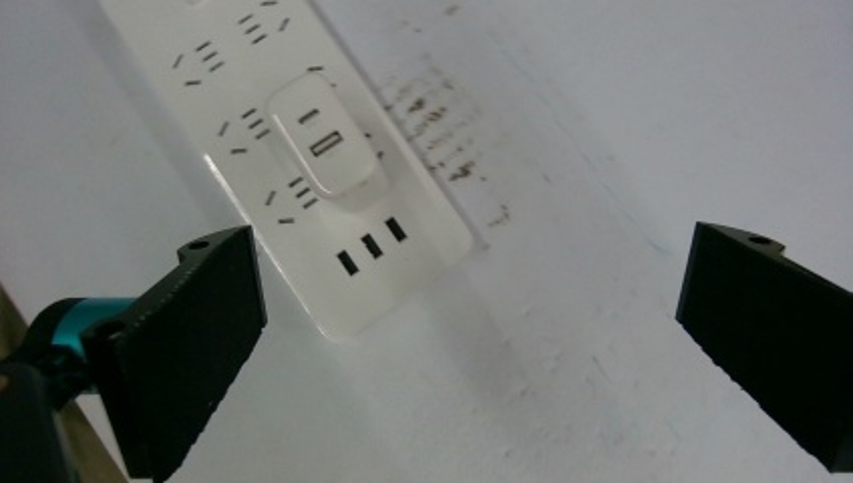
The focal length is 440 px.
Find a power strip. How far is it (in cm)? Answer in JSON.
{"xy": [363, 232], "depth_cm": 21.0}
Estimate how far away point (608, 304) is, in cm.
23.9
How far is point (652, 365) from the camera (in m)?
0.24
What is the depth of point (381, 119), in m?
0.22
